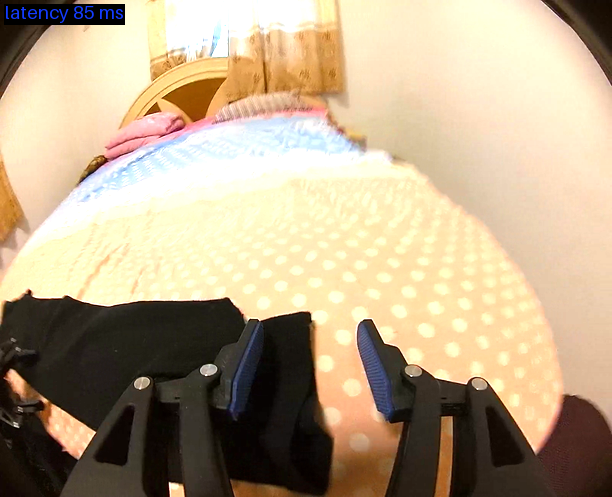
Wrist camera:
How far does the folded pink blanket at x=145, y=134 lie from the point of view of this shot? Around 1.143 metres.
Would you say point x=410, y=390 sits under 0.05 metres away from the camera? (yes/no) No.
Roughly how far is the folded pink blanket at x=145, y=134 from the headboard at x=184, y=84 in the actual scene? Around 0.543 metres.
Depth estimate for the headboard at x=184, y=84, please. Around 1.249 metres.
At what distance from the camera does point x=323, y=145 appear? Around 0.583 metres.
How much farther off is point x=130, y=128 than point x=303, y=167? Around 0.674 metres.
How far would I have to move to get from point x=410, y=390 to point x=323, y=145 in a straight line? Around 0.631 metres.
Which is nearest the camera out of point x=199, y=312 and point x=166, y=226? Point x=199, y=312.
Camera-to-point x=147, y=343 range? Around 0.140 metres.
